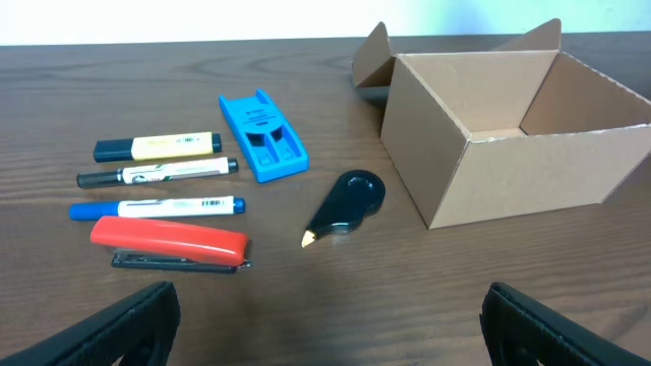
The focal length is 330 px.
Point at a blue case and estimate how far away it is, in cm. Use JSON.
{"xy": [268, 138], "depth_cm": 33.0}
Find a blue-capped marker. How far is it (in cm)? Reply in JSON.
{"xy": [229, 204], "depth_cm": 28.0}
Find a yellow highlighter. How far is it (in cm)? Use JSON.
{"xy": [201, 142], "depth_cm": 33.3}
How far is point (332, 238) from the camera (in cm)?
27.7
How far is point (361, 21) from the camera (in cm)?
59.1
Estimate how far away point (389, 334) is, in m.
0.224
